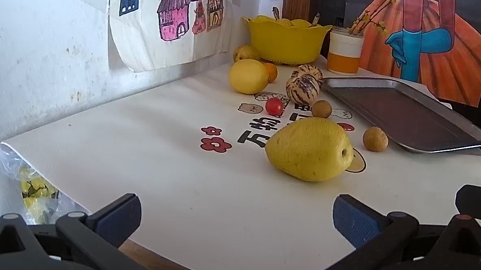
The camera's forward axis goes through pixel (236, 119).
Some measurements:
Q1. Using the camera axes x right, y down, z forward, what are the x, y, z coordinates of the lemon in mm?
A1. [18, -69, 436]

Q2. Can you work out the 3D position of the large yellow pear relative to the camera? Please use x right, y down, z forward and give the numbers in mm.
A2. [56, 20, 226]

